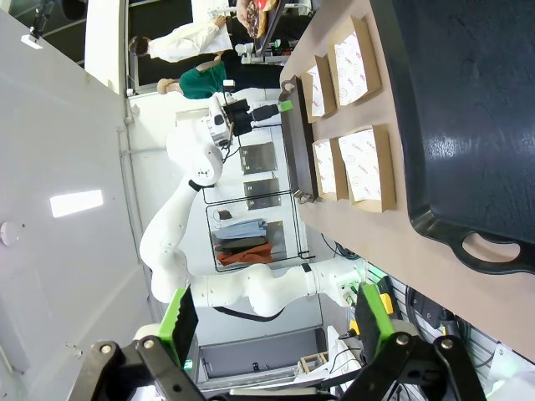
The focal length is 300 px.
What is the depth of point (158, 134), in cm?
424.3
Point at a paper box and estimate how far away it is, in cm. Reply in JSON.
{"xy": [364, 148], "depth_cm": 49.9}
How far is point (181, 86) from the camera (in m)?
2.675
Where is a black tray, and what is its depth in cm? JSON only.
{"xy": [302, 131], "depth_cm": 91.5}
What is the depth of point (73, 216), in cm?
246.3
